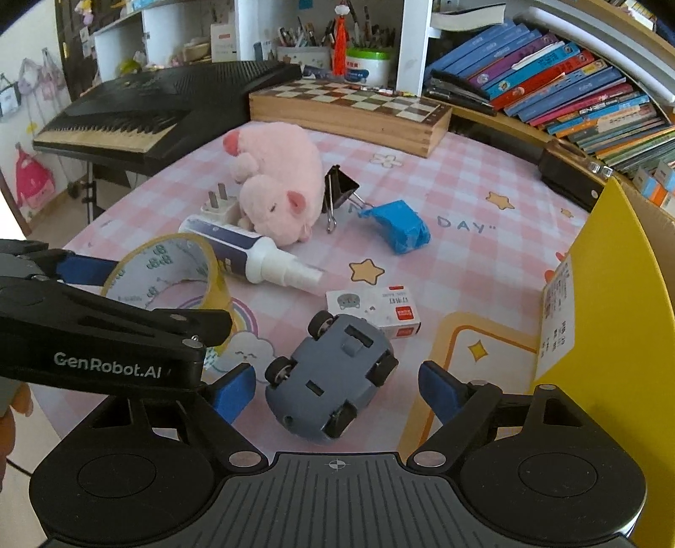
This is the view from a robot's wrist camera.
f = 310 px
Where along the depth axis is the upturned toy car at 333,382, counting from the camera? Round it.
Answer:
0.13m
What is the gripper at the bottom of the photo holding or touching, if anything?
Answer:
Nothing that can clearly be seen
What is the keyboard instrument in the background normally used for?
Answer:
It is normally used for playing music.
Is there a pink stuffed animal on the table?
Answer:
Yes, a pink stuffed animal is lying on the table.
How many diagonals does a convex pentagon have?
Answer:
Five
How far is it from the spot at 253,253 over to the upturned toy car at 333,382? Round it.
Answer:
0.10m
